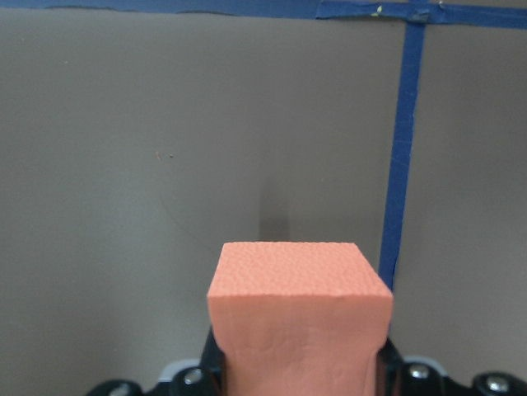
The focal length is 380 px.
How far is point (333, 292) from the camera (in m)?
0.123
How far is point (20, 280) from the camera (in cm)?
22.0
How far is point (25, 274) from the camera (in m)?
0.219
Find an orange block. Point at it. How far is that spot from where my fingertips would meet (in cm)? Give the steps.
Where the fingertips would meet: pixel (293, 337), depth ≈ 16.0 cm
Orange block: pixel (300, 309), depth ≈ 12.2 cm
Forward = object depth − fingertip depth = 12.2 − 16.0 = -3.8 cm
Right of the fingertips ≈ -0.1 cm
Down from the fingertips ≈ -2.2 cm
Total distance = √(forward² + right² + down²) = √((-3.8)² + (-0.1)² + (-2.2)²) = 4.4 cm
